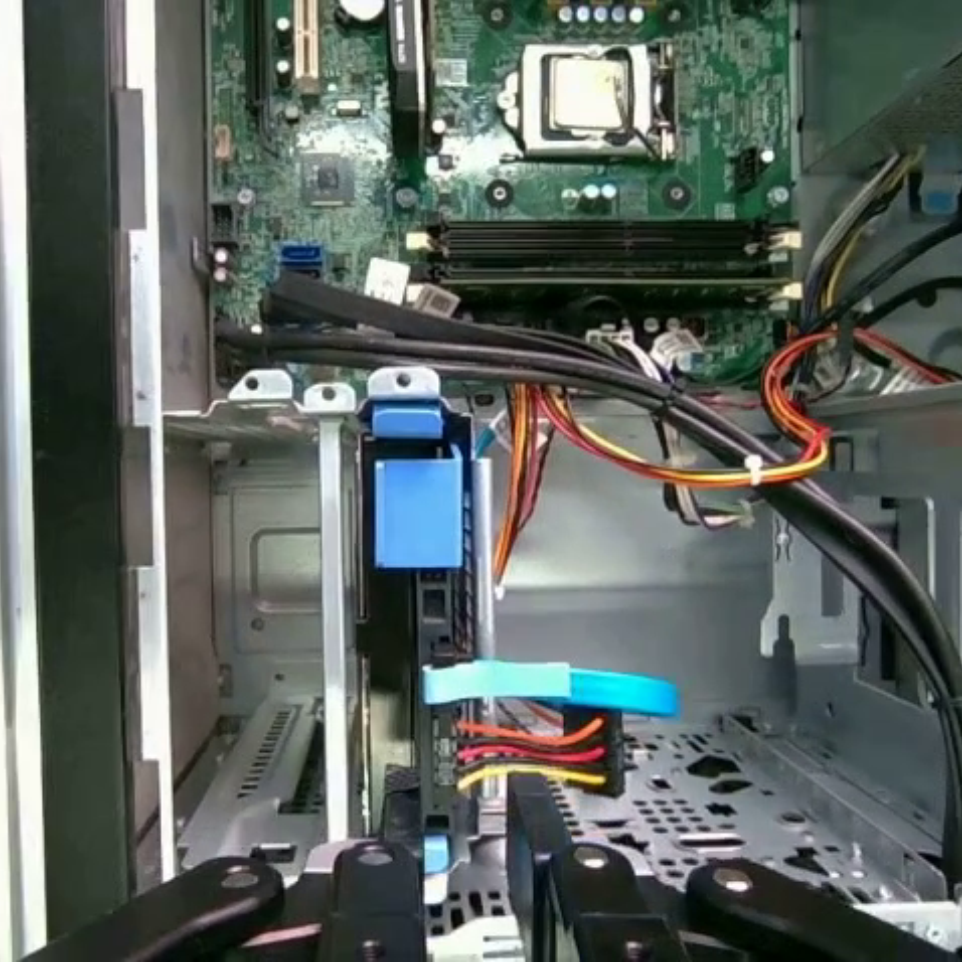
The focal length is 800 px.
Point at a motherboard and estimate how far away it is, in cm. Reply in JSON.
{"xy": [564, 157], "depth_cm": 33.3}
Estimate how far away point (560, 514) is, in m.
0.354
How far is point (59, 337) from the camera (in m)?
0.174
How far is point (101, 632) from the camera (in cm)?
17.5
